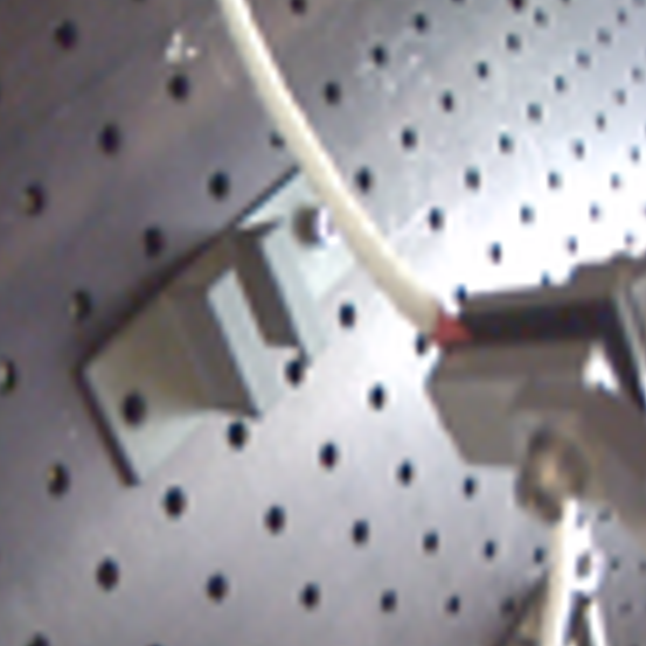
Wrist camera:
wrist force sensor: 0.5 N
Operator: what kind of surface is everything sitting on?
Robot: A grey metal surface with a regular grid of holes.
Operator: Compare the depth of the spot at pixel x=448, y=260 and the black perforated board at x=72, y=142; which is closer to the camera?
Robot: the black perforated board at x=72, y=142
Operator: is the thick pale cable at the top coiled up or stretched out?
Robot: stretched out, slightly curved
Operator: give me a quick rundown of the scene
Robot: A bent metal bracket sits on a grey perforated surface. To its right is a dark grey device with a pale cable running into it, and there are more pale wires near the bottom right. The image is blurry, with bright glare at the upper right.
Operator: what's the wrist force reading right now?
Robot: 0.5 N
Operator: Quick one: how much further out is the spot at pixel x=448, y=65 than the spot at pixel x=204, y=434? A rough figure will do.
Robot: 62 mm
